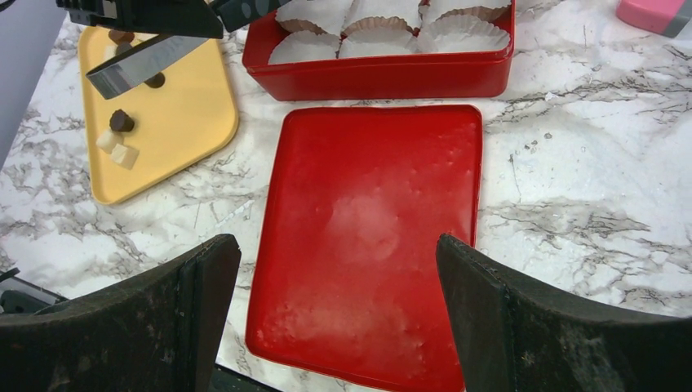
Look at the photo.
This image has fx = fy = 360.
Which side is the yellow tray located at [184, 113] on compared to the red lid located at [375, 177] in the image, right or left?
=> Left.
to avoid bumping into the red box located at [454, 75], should the gripper go left or right?
=> Left.
To reach the yellow tray located at [184, 113] in this image, which way should the red lid located at [375, 177] go vertically?
=> Up.
The red lid located at [375, 177] remains still. In the picture, must the red box located at [454, 75] travel down or up to get to it?
=> Down.
Is the yellow tray located at [184, 113] closer to the camera than the red box located at [454, 75]? Answer closer if so, farther if not.
=> Farther.
